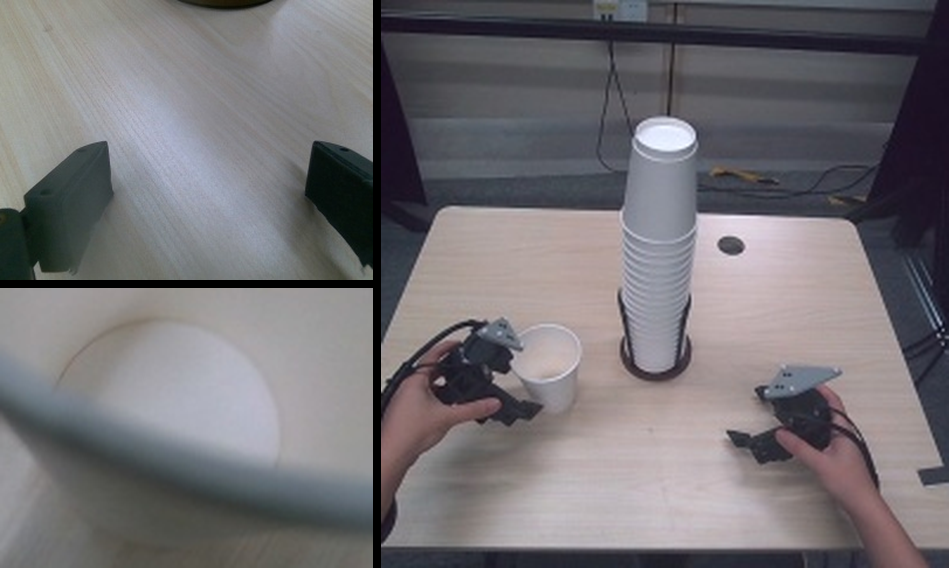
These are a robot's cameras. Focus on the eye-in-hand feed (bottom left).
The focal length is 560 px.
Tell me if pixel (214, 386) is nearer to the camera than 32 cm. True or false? True
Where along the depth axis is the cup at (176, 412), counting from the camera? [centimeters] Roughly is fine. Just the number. 15
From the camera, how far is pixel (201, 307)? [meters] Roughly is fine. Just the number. 0.15
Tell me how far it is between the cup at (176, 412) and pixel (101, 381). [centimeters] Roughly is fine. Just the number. 2
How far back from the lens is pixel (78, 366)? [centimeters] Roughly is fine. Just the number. 15
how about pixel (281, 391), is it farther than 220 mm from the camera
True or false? False
